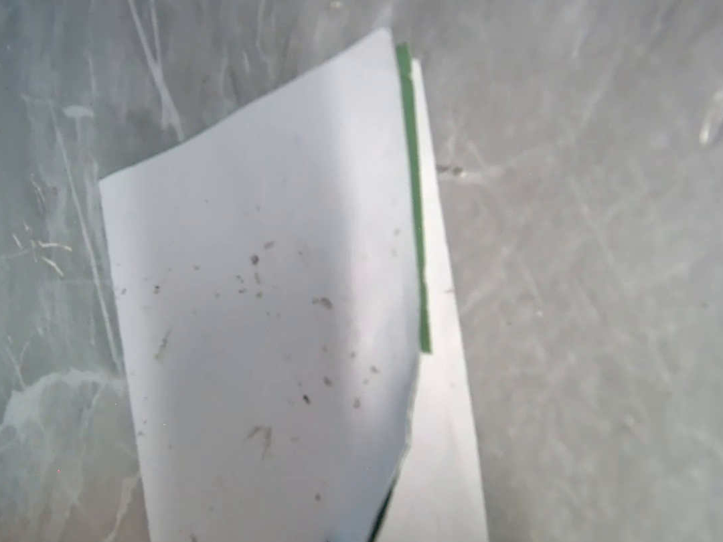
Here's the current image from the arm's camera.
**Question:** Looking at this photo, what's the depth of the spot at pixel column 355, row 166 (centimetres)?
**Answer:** 9.3 cm

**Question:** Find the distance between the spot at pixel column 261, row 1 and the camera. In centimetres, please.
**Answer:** 10.0 cm

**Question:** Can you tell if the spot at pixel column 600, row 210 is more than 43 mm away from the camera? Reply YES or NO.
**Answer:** YES

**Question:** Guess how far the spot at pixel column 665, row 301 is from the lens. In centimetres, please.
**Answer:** 7.5 cm

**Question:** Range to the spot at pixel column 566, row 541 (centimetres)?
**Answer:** 7.9 cm

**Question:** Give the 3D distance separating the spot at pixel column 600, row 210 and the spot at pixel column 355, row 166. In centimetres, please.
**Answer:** 4.5 cm

